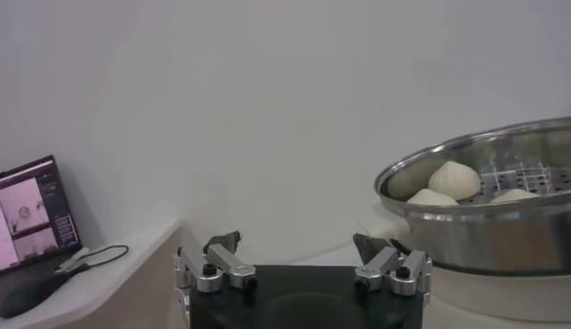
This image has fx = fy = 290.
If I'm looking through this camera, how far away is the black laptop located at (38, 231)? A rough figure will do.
73 cm.
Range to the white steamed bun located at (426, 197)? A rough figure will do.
39 cm.
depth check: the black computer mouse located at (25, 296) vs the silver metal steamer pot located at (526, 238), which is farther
The black computer mouse.
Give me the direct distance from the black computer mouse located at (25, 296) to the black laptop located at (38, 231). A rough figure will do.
31 cm.
